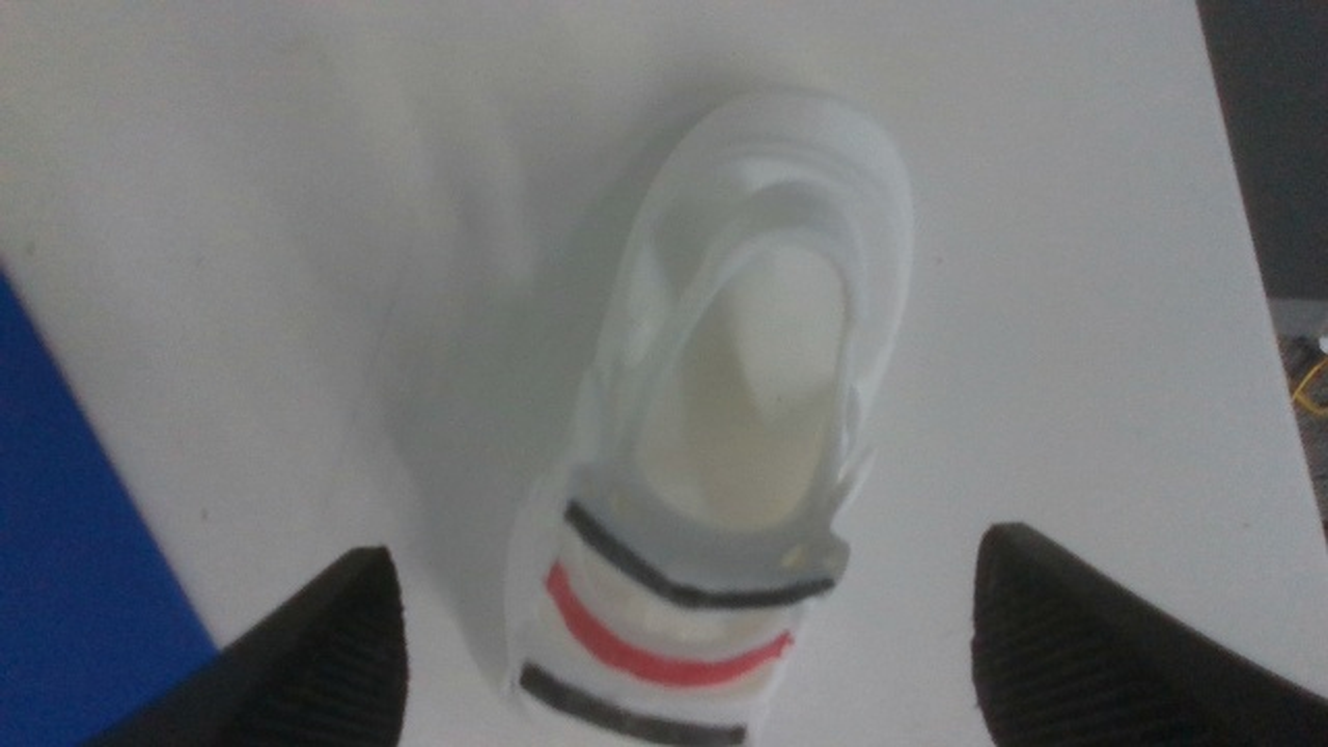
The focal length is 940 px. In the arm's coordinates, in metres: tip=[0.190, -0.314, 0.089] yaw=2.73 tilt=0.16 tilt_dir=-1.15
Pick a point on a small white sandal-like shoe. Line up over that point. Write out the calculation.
Small white sandal-like shoe: pixel (714, 395)
Spot straight below the gripper: (725, 447)
Gap right in the image ≈ -0.002 m
Gap up in the image ≈ 0.010 m
Image right, in the arm's axes = (cos(yaw), sin(yaw)) = (cos(2.73), sin(2.73)) = (-0.916, 0.400)
Image up, in the arm's axes = (-sin(yaw), cos(yaw)) = (-0.400, -0.916)
Move = gap right × image right + gap up × image up = -0.002 × (-0.916, 0.400) + 0.010 × (-0.400, -0.916) = (-0.002, -0.010) m
Goal = tip + move = (0.190, -0.314) + (-0.002, -0.010) = (0.188, -0.324) m
Distance to move = √((-0.002)² + (-0.010)²) = 0.010 m
Lined up before moving (within 0.02 m)? 0.010 < 0.02, so yes
